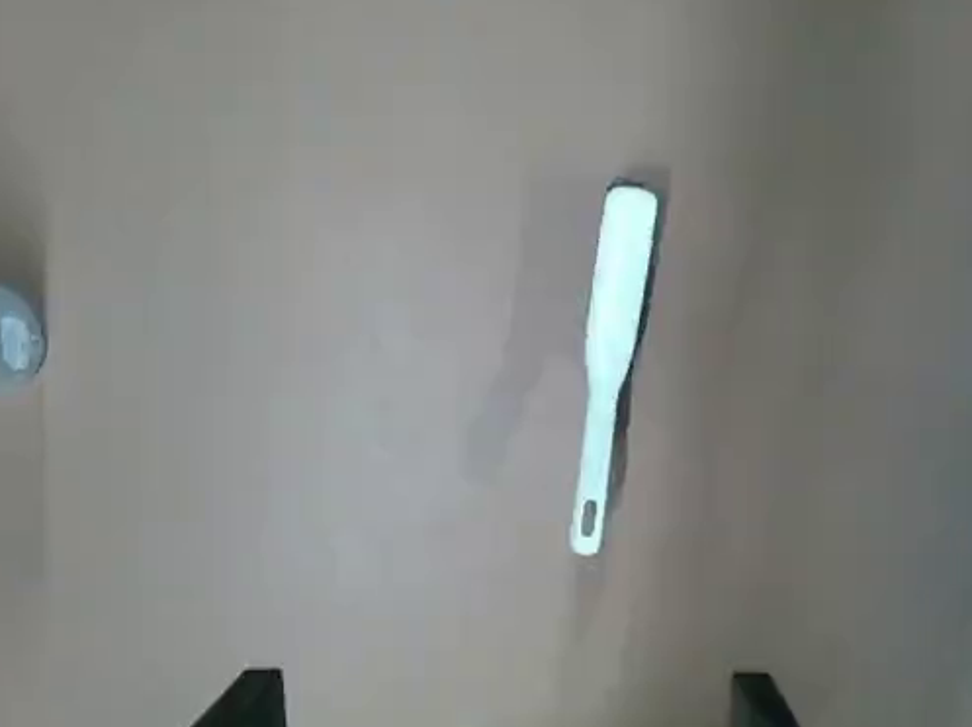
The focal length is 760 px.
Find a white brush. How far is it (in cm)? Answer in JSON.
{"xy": [630, 213], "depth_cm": 55.6}
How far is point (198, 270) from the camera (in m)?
0.617
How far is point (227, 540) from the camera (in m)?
0.669
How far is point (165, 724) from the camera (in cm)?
71.1
